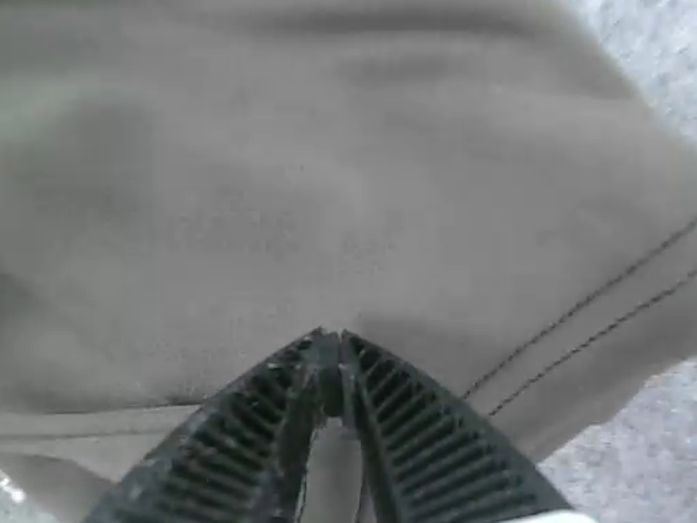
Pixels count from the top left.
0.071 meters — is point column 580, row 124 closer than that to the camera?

No.

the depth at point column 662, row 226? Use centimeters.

14.3 centimeters.

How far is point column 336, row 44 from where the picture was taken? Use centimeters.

13.6 centimeters.

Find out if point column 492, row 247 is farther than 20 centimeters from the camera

No.

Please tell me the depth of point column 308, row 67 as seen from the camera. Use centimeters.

13.7 centimeters.

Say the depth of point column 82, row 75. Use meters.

0.135 meters.

